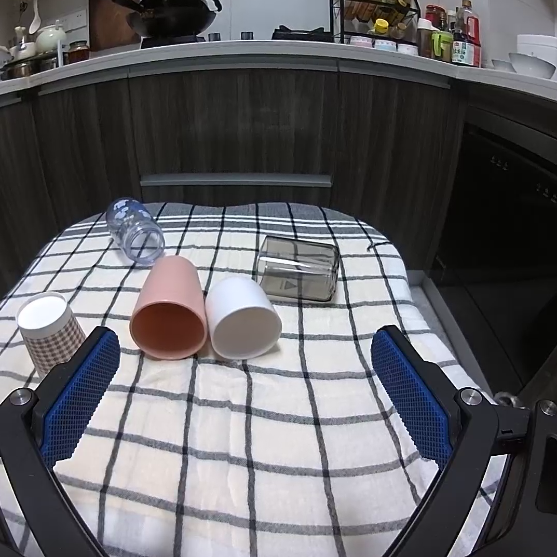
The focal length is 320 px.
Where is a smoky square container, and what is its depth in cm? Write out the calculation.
Pixel: (299, 268)
Endpoints: (256, 263), (337, 274)
Apparent size = √((337 - 256)² + (274 - 263)²) = 82 px
Real size ≈ 9.3 cm
Depth = focal length · real size / apparent size = 320 · 9.3 / 82 = 36.3 cm
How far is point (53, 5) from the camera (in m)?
1.025
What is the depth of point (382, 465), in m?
0.186
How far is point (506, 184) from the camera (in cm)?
56.2
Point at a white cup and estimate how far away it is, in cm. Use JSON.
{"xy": [243, 317], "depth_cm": 27.4}
